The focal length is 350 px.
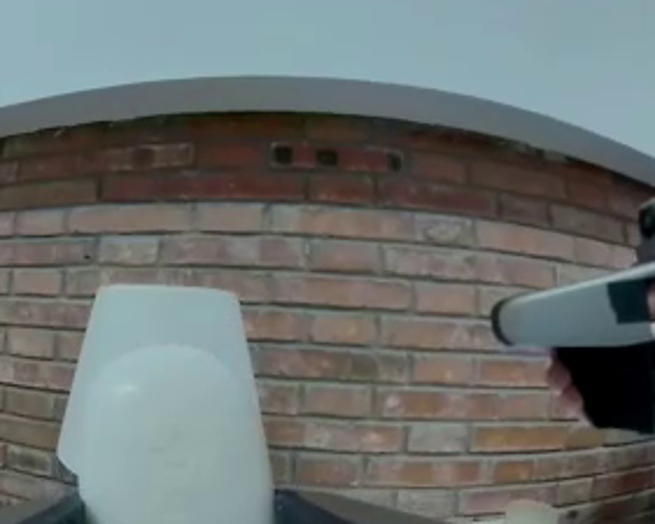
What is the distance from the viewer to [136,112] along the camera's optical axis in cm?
51.2

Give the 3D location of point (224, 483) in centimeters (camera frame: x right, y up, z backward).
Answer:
(-2.3, -5.8, -7.8)

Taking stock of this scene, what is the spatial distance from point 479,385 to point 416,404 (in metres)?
0.120

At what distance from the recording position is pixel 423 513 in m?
0.536

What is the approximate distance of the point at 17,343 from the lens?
0.435 meters

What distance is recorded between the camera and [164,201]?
1.797 ft

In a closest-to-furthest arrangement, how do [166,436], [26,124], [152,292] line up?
[166,436] < [152,292] < [26,124]

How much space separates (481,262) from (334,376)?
321 mm

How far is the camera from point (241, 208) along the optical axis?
572mm

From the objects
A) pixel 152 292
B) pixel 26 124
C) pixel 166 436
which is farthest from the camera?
pixel 26 124

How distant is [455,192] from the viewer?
2.151 ft

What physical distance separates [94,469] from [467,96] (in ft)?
2.029

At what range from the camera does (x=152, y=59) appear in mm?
447

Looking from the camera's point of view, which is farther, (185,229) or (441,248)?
(441,248)

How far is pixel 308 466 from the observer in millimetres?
510

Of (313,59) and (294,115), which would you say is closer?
(313,59)

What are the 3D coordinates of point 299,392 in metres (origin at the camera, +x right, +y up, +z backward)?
(-0.036, -0.201, -0.531)

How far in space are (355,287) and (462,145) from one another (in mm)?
339

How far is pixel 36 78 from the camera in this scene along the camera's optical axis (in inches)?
15.98

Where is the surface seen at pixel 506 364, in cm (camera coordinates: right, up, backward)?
(32.0, -16.2, -61.8)

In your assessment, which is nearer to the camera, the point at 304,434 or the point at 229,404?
the point at 229,404

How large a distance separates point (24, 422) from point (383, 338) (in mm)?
644

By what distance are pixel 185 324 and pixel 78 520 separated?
210 millimetres
